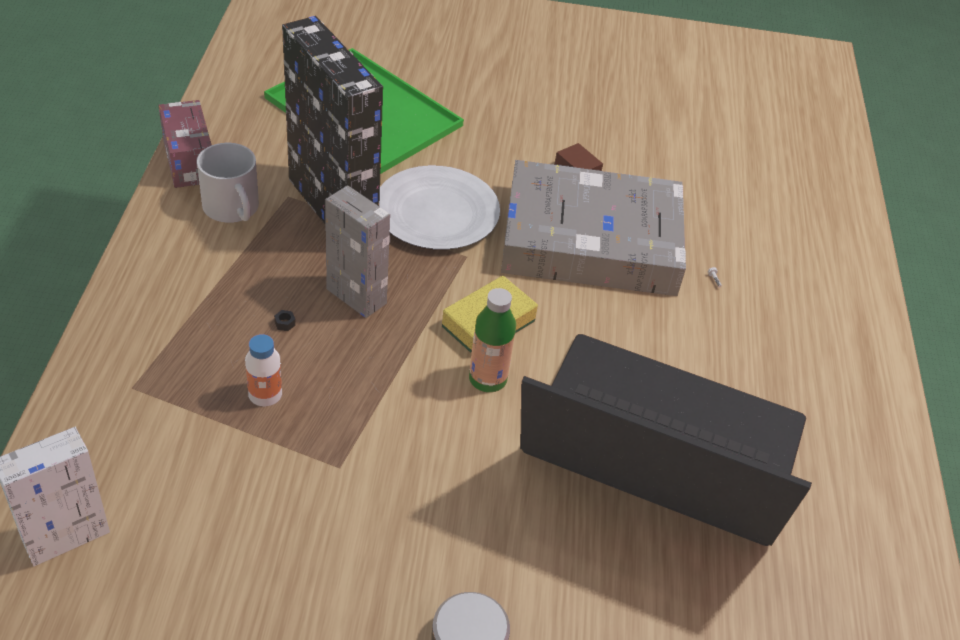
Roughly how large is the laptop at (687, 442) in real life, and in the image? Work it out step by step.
Actual size: about 32.8 cm
Opposite edges: (522, 379), (809, 489)
Size in pixels = sqrt((809 - 522)^2 + (489 - 379)^2) = 307 px
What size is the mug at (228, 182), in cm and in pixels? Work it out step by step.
Actual size: about 11.8 cm
Opposite edges: (224, 143), (232, 221)
Size in pixels = sqrt((232 - 224)^2 + (221 - 143)^2) = 78 px
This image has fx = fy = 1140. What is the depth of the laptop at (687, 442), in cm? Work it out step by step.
Depth = focal length * actual size / size in pixels = 1140 * 32.8 / 307 = 121.8 cm
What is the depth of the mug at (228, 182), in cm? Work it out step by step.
Depth = focal length * actual size / size in pixels = 1140 * 11.8 / 78 = 172.5 cm
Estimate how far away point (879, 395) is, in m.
1.571
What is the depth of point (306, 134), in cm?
164.0
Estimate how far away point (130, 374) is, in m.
1.480
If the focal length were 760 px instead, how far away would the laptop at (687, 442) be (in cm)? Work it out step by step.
Depth = focal length * actual size / size in pixels = 760 * 32.8 / 307 = 81.2 cm
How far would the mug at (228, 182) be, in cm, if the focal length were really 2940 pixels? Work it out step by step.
Depth = focal length * actual size / size in pixels = 2940 * 11.8 / 78 = 444.8 cm
